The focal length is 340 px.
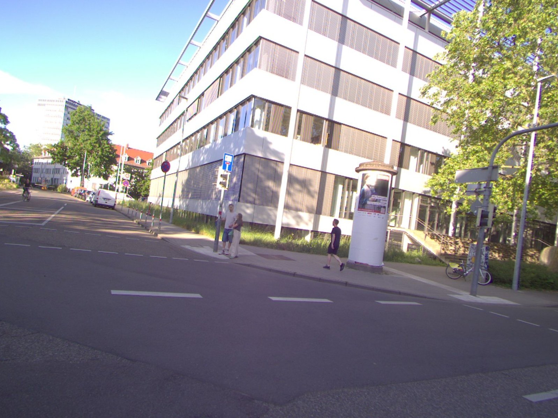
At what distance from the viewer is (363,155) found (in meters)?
27.3

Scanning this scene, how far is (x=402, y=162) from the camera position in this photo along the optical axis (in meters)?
29.3

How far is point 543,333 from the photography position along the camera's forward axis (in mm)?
7348

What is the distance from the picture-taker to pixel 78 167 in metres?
75.7

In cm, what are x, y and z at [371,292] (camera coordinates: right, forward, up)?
(262, 970, -227)

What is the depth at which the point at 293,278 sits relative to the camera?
10004 mm

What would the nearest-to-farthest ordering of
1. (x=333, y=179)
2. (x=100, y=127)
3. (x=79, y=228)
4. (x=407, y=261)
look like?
(x=79, y=228)
(x=407, y=261)
(x=333, y=179)
(x=100, y=127)

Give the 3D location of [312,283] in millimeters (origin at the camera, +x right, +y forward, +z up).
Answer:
(965, 9852, -2050)

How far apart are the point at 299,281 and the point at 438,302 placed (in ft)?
13.2

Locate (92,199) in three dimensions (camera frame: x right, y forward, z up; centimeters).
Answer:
(-2183, 4019, 112)

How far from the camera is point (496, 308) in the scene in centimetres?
1020

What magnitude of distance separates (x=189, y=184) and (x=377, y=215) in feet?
86.2

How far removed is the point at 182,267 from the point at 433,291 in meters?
8.13

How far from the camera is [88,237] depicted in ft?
39.0

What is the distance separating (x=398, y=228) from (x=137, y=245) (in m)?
23.0

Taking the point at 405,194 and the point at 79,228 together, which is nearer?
the point at 79,228

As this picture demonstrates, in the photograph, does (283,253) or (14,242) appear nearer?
(14,242)

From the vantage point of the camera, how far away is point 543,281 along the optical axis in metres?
15.6

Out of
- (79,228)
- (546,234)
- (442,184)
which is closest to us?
(79,228)

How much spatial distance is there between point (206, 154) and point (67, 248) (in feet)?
74.0

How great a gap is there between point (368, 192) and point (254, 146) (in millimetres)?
11161

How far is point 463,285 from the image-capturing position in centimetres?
1391

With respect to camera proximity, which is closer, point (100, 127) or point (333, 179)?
point (333, 179)
